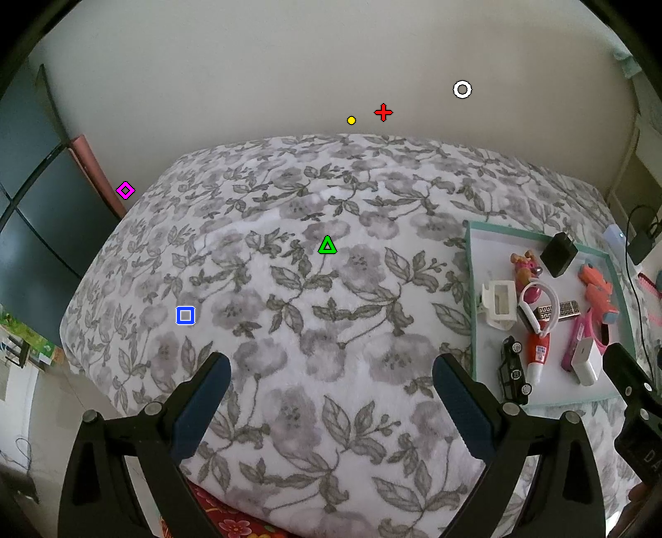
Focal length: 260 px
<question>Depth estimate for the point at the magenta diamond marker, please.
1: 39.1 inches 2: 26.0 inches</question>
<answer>1</answer>
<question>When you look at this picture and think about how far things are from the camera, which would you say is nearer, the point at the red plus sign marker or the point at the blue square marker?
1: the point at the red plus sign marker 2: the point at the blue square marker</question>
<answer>2</answer>
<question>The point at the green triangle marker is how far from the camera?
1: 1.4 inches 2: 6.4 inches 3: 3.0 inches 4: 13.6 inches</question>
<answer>4</answer>
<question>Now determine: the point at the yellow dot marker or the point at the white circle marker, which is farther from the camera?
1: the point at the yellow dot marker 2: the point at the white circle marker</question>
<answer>1</answer>
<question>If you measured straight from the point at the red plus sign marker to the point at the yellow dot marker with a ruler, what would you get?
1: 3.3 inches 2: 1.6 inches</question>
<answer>1</answer>
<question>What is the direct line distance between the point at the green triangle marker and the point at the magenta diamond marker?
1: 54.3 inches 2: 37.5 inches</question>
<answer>1</answer>
